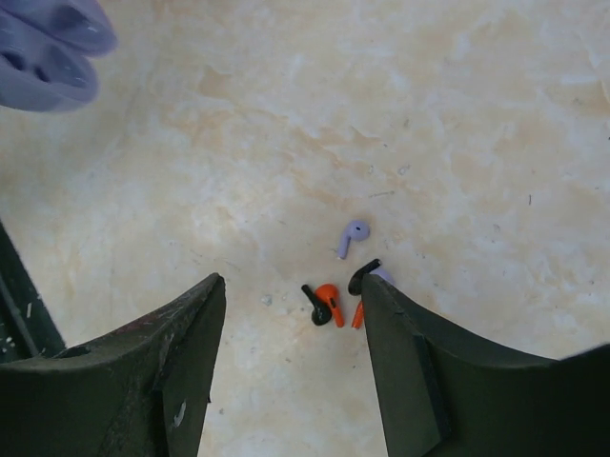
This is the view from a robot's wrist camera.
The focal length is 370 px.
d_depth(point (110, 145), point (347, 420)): 9 cm
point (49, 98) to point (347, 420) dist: 25 cm
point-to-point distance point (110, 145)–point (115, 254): 11 cm
